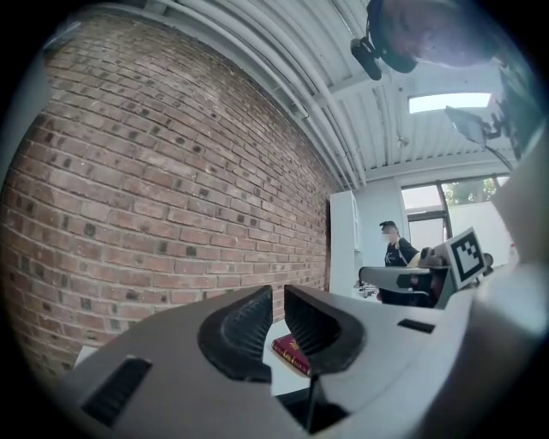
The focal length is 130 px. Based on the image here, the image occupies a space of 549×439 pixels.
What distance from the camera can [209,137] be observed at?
508mm

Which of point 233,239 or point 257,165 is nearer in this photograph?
point 233,239

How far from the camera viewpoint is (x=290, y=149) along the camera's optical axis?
3.403ft

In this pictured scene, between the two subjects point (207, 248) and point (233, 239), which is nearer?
point (207, 248)

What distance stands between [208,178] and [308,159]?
1117 millimetres

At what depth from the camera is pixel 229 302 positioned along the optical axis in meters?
0.079

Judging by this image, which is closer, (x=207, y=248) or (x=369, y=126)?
(x=207, y=248)

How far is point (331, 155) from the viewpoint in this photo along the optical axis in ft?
5.276

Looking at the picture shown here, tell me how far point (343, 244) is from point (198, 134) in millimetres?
1468

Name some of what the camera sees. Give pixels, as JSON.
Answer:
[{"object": "red book", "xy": [290, 353]}]

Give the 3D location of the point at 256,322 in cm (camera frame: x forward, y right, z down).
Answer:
(8.3, -1.5, 8.0)

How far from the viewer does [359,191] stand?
227.2 cm

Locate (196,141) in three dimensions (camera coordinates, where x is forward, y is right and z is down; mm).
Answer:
(459, -352, -343)

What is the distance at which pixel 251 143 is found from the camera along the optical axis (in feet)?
2.323

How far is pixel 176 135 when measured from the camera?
393 millimetres

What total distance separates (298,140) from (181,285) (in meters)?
1.459

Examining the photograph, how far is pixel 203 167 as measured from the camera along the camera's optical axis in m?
0.488

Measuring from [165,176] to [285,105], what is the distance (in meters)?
1.370
